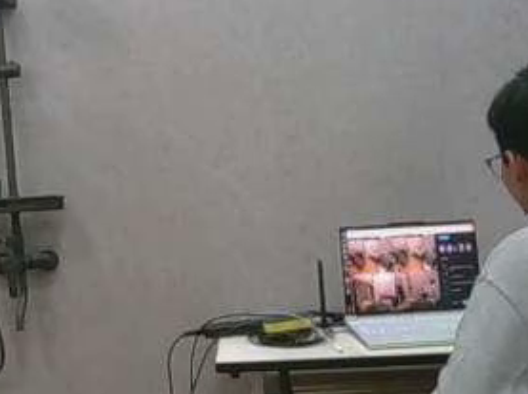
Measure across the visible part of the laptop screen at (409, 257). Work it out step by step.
True span ≈ 21.9 cm
Opposite edges: (407, 224), (413, 311)
Apparent span = √((413 − 407)² + (311 − 224)²) = 87 px
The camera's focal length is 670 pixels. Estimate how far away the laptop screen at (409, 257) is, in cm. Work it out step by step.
Distance from the camera = focal length × true span ÷ apparent span = 670 × 21.9 ÷ 87 = 168.7 cm
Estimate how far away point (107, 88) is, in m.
1.818
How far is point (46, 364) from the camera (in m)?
1.927
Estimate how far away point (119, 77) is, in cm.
181.3
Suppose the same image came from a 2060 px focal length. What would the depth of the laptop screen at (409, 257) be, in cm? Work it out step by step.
Distance from the camera = focal length × true span ÷ apparent span = 2060 × 21.9 ÷ 87 = 518.6 cm
